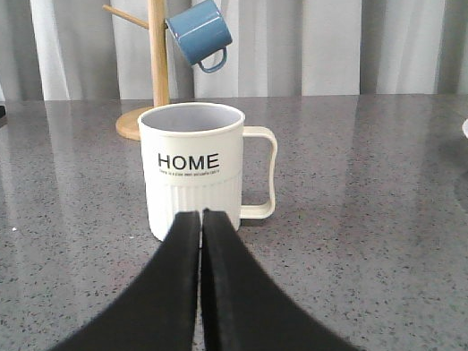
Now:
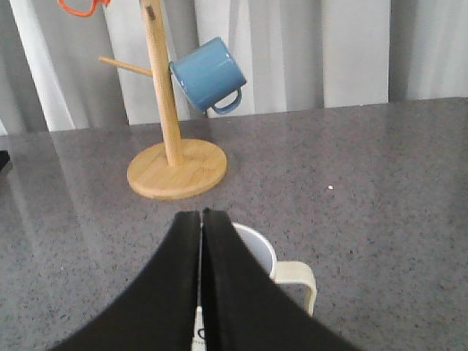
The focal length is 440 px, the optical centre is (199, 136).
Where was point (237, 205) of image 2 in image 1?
hidden
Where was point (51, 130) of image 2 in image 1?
[47, 99]
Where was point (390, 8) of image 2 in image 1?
[362, 5]
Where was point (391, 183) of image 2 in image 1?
[356, 138]
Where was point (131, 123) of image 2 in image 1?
[123, 98]
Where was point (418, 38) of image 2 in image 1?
[386, 36]
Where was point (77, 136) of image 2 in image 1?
[71, 103]
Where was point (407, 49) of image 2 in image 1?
[377, 47]
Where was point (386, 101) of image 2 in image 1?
[357, 93]
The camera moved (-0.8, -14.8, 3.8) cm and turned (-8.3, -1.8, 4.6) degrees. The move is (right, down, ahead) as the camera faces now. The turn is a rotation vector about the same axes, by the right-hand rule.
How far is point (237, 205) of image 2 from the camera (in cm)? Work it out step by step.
Match in image 1: hidden, so can't triangulate
Depth by eye ≈ 50.7 cm
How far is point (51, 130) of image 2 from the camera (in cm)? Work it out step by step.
Match in image 1: (47, 99)
Lens distortion: small
With the camera's turn undone = (47, 99) rotated by (8.3, 1.8, -4.6) degrees = (54, 46)
Parallax in y = 46 - 130 = -84 px
Pixels from centre = 46 - 136 = -90 px
Depth = (focal length * move down - pixels from centre * move ahead) / parallax = (440 * (-14.8) - (-90) * 3.8) / (-84) = (-6512 - (-342)) / (-84) = -6170 / (-84) = 73.5 cm
